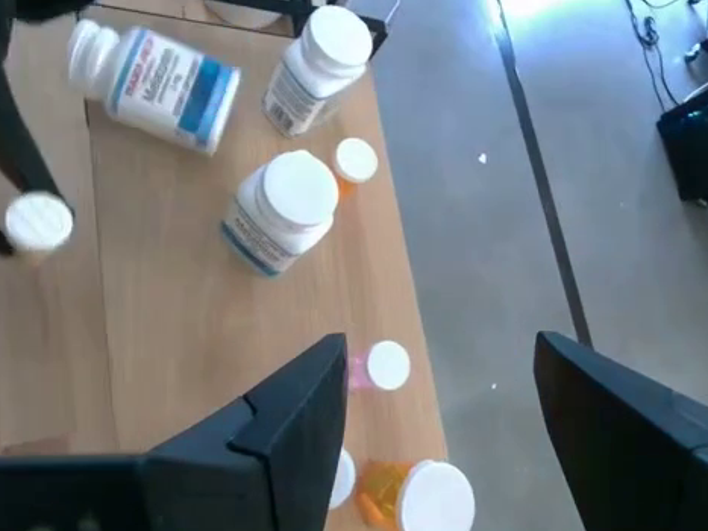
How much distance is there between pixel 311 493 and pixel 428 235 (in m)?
1.58

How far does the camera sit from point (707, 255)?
7.425ft

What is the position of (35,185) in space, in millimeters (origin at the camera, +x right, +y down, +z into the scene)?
(-97, -24, 159)

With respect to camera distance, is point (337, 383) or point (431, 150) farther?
point (431, 150)

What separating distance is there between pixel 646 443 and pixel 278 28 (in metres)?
0.40

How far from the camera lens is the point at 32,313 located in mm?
393

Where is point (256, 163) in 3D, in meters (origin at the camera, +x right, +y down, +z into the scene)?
(-0.064, -0.068, 0.336)

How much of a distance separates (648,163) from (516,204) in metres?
0.98

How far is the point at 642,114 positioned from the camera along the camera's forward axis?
2385 mm

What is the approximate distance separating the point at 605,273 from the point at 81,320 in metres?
1.98

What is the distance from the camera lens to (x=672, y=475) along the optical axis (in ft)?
0.19

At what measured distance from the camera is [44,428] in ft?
1.24

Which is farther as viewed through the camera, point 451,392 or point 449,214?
point 449,214

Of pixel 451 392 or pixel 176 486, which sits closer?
pixel 176 486

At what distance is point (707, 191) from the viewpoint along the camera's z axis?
2.26 m

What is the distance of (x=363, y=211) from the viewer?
14.17 inches

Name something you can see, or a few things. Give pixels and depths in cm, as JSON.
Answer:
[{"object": "blue label", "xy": [150, 85], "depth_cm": 26.5}]

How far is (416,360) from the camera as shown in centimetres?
34.5
